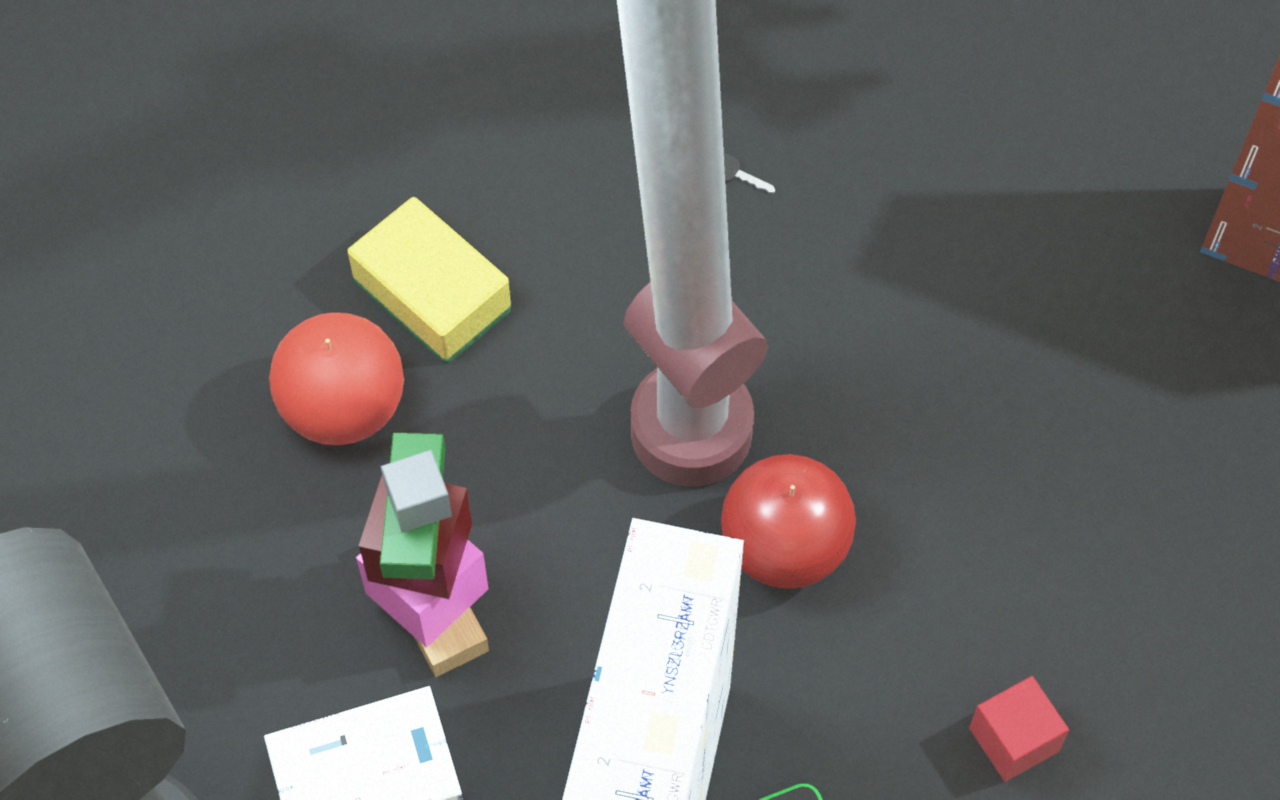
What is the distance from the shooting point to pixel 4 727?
102.0 centimetres

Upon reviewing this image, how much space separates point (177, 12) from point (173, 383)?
0.988ft

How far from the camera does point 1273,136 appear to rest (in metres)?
1.403

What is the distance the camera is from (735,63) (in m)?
1.607

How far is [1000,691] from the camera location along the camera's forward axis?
4.550ft

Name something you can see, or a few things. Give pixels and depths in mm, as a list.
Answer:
- block (416, 491): 1260 mm
- sponge (430, 280): 1477 mm

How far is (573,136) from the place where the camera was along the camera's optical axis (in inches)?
62.14

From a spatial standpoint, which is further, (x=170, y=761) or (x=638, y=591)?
(x=638, y=591)

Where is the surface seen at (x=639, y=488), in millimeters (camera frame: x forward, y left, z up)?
(1451, 0, -56)

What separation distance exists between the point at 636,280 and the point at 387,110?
221 mm

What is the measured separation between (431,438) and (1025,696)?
379 mm

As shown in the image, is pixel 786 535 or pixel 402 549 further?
pixel 786 535

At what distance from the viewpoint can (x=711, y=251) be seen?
1.229 m

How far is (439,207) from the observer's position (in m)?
1.551

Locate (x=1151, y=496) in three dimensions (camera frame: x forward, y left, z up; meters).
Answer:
(1.448, -0.323, -0.061)

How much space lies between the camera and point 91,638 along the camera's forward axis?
1052 mm

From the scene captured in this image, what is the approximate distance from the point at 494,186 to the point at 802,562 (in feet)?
1.201

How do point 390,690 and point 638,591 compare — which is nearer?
point 638,591
